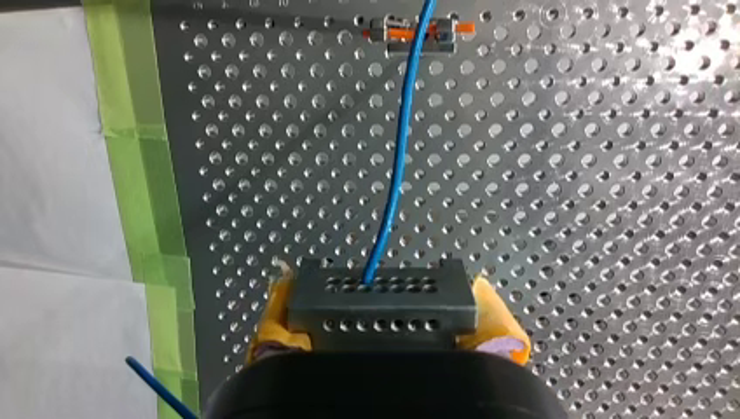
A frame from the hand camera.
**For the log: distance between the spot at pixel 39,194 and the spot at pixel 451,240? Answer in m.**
About 0.325 meters

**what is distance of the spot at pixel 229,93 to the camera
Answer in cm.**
About 36.8 centimeters

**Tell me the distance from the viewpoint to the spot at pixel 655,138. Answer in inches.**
About 13.2 inches

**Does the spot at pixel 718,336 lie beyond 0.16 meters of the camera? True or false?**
True

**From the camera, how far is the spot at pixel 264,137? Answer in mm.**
About 374 millimeters

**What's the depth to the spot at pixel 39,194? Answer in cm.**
About 41.8 centimeters

